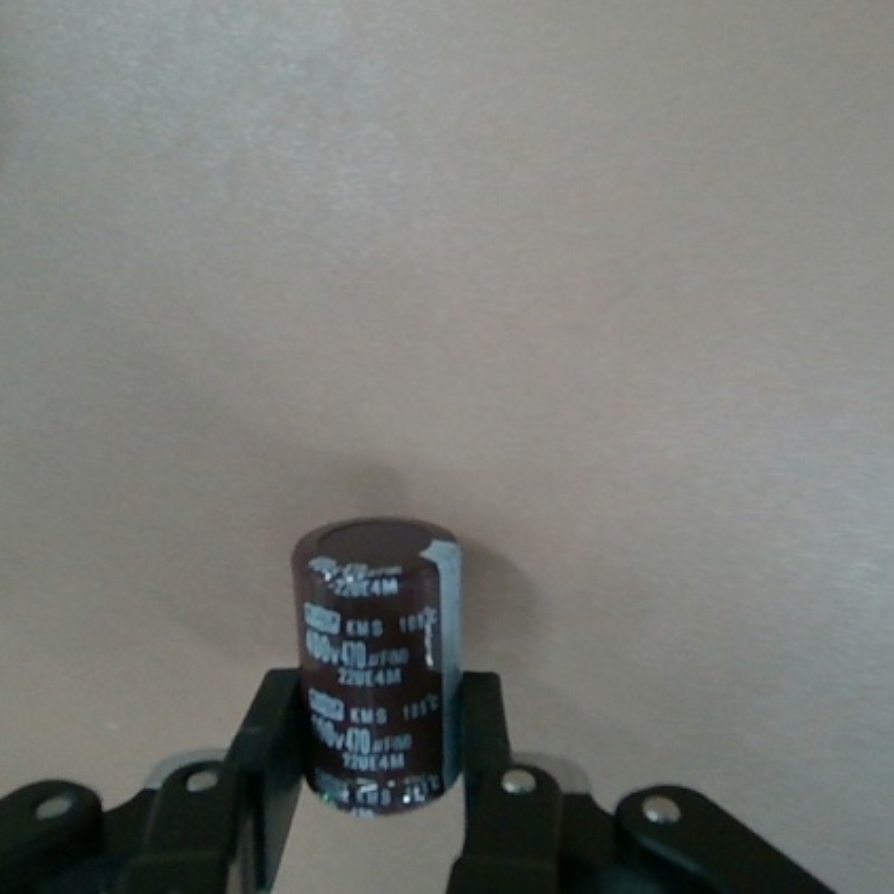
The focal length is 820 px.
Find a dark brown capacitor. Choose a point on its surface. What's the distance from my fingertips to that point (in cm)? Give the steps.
Where the fingertips would meet: at (379, 747), depth ≈ 16.4 cm
Dark brown capacitor: at (375, 664), depth ≈ 13.6 cm
Ahead = object depth − fingertip depth = 13.6 − 16.4 = -2.8 cm
Right of the fingertips ≈ 0.1 cm
Down from the fingertips ≈ -2.5 cm
Total distance = √(ahead² + right² + down²) = √((-2.8)² + 0.1² + (-2.5)²) = 3.8 cm
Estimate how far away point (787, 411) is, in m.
0.171
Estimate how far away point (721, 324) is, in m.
0.170
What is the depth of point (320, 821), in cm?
19.0
